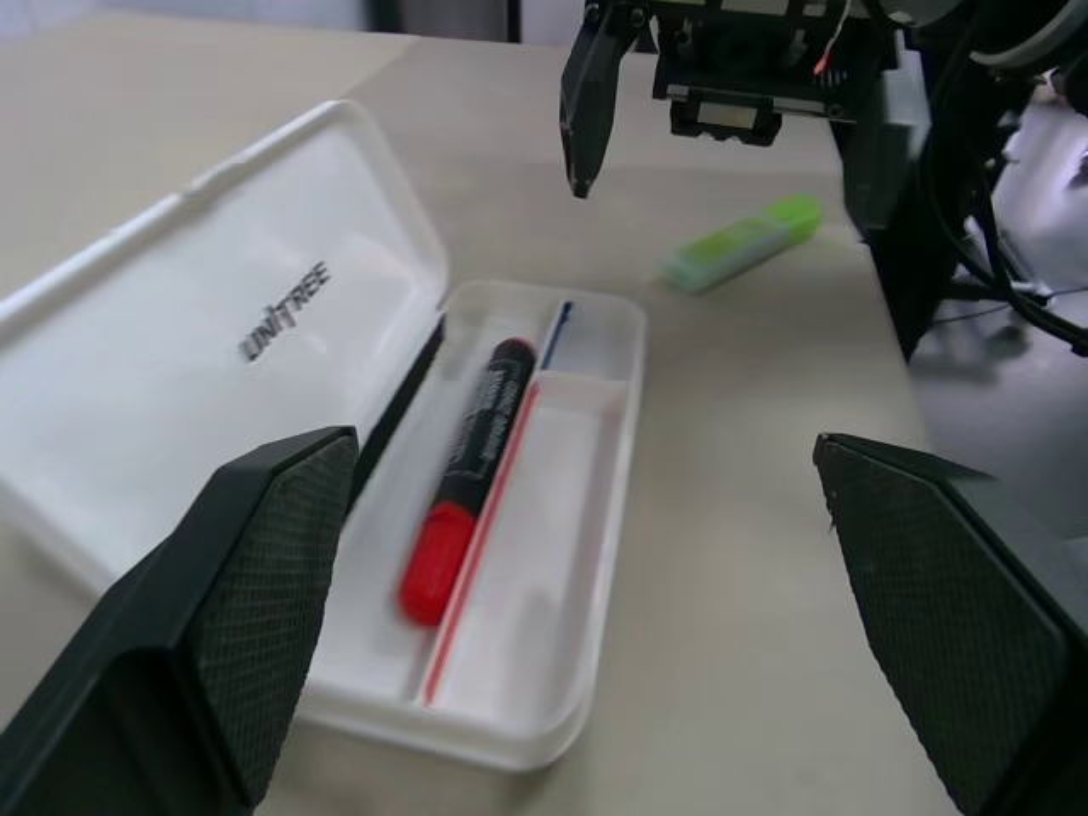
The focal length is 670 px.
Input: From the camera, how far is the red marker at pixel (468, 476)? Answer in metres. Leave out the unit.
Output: 0.23
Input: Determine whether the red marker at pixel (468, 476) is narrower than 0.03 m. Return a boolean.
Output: true
